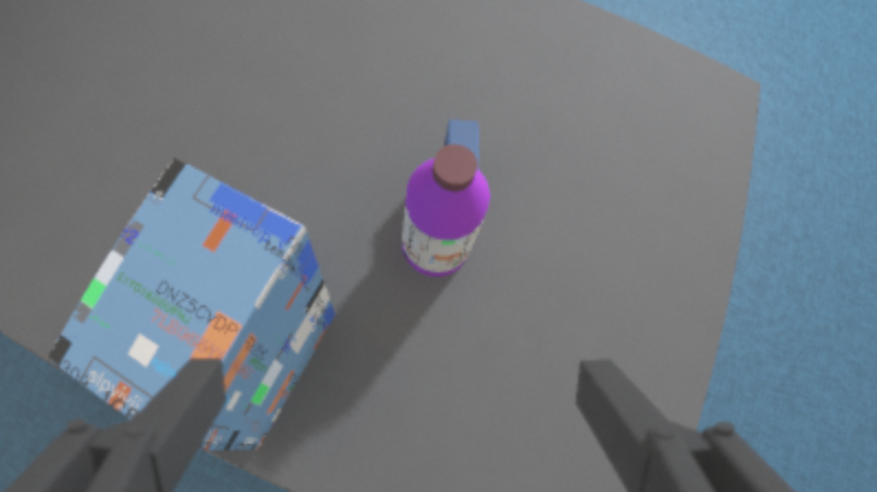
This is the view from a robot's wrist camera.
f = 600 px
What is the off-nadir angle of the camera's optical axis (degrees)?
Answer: 20
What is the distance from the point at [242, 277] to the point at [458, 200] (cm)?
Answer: 16.9
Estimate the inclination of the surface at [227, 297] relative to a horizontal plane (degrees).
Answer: 0
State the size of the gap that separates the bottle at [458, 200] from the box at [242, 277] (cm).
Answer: 8.1
